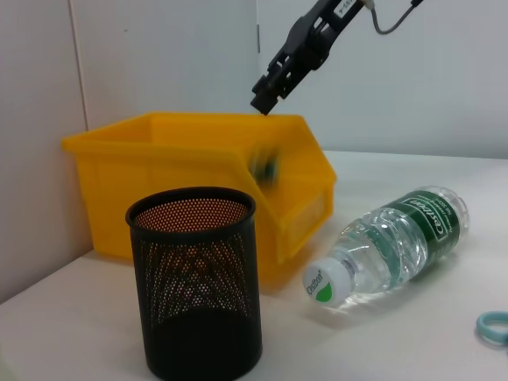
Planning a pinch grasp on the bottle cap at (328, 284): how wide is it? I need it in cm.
3.3
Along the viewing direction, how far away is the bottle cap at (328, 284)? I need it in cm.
37.0
